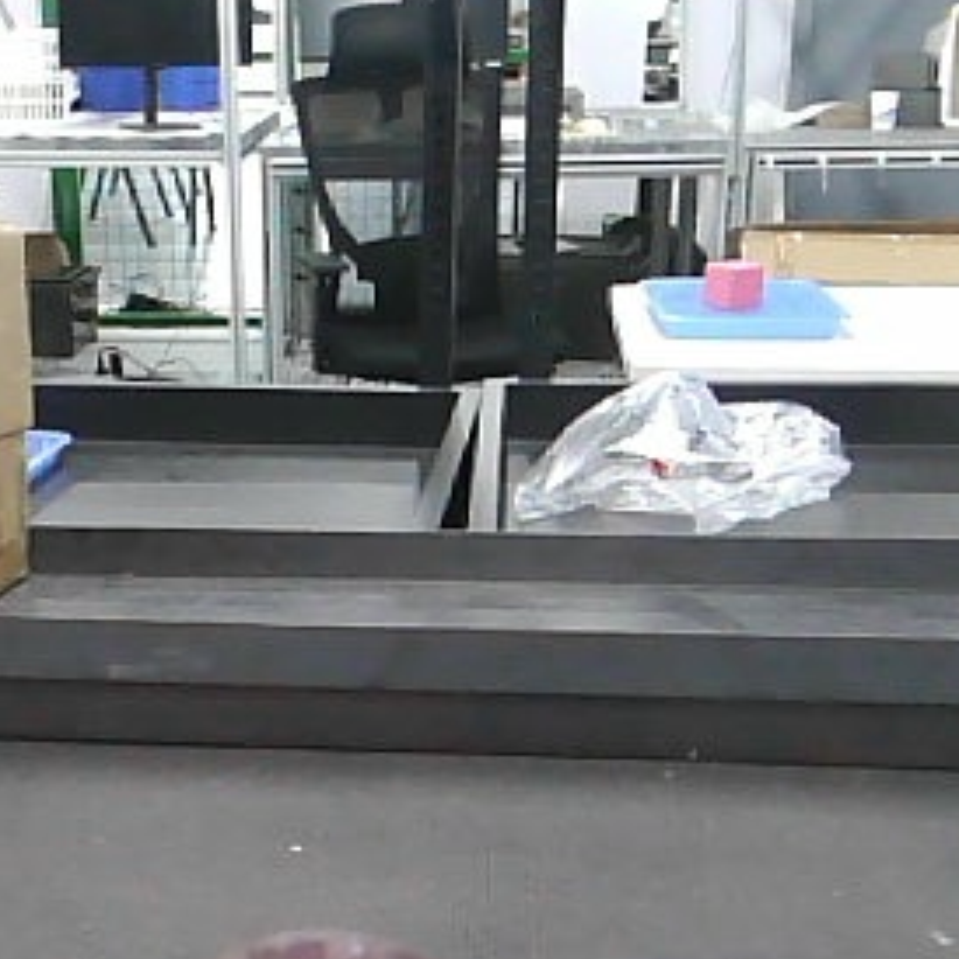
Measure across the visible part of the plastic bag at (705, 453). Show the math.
Real size: about 27.1 cm
Edge pixels: (554, 442), (847, 464)
Apparent size = sqrt((847 - 554)^2 + (464 - 442)^2) = 294 px
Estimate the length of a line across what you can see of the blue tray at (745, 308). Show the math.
Real size: about 23.2 cm
Edge pixels: (652, 308), (841, 308)
Apparent size = 841 - 652 = 189 px
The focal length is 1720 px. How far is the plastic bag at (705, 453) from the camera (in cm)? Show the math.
Distance from the camera = focal length * real size / apparent size = 1720 * 27.1 / 294 = 158.5 cm
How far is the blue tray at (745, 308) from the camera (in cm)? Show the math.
Distance from the camera = focal length * real size / apparent size = 1720 * 23.2 / 189 = 211.1 cm
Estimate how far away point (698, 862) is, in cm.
83.5
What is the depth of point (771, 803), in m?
0.894
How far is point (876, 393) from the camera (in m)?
1.811
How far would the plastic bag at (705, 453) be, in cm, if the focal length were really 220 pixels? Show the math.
Distance from the camera = focal length * real size / apparent size = 220 * 27.1 / 294 = 20.3 cm
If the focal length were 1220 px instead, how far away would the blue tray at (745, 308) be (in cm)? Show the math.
Distance from the camera = focal length * real size / apparent size = 1220 * 23.2 / 189 = 149.8 cm
